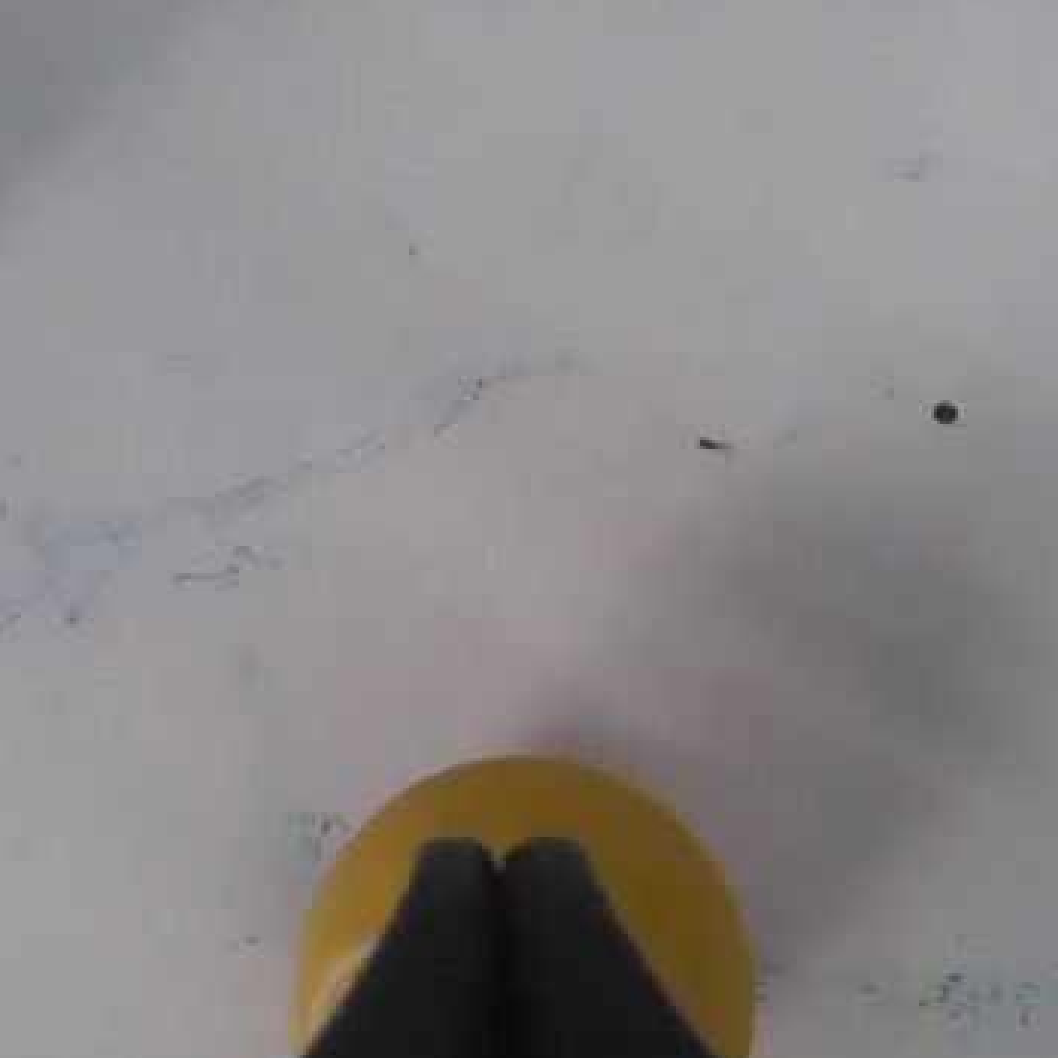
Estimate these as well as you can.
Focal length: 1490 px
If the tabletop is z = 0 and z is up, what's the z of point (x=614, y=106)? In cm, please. about 0.0 centimeters
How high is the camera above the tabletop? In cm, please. about 22.9 centimeters
